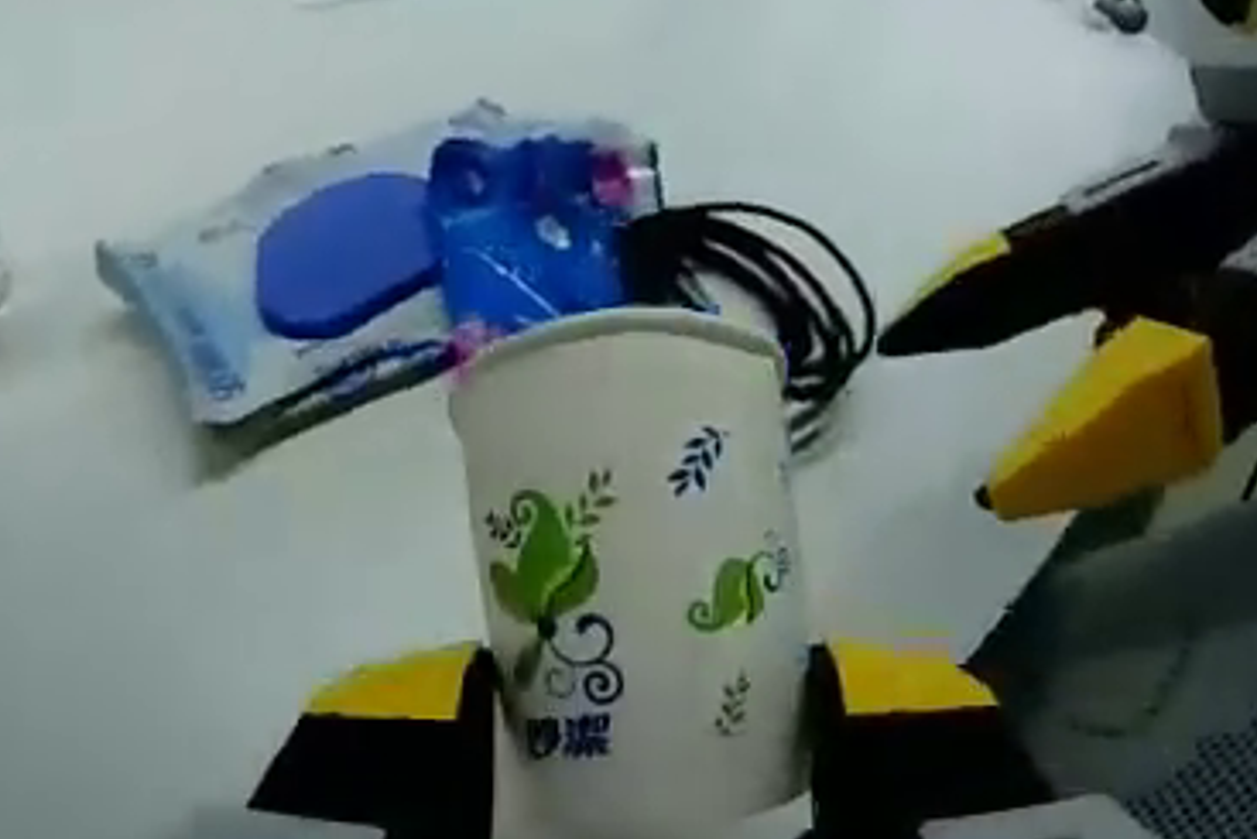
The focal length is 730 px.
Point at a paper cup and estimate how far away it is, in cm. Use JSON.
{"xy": [621, 436], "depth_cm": 10.8}
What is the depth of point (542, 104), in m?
0.415
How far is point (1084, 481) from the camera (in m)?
0.112
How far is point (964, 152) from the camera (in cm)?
50.3
